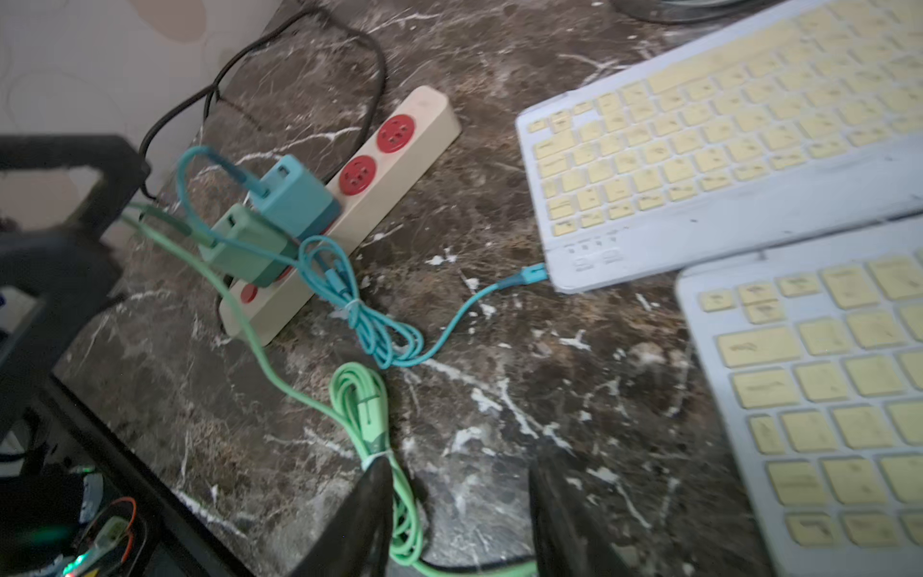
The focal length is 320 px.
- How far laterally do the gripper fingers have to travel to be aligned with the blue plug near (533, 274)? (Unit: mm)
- Just about 44 millimetres to the right.
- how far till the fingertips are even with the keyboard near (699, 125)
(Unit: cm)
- About 15.8 centimetres, forward only.
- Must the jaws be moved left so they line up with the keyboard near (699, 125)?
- nope
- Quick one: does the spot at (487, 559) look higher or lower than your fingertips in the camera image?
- In the camera image, the spot at (487, 559) appears lower than the fingertips.
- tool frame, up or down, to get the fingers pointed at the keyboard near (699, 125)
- The gripper should go up.
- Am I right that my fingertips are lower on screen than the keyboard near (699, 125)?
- Yep.
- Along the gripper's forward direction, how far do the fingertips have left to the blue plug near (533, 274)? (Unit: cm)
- Something like 12.1 centimetres.
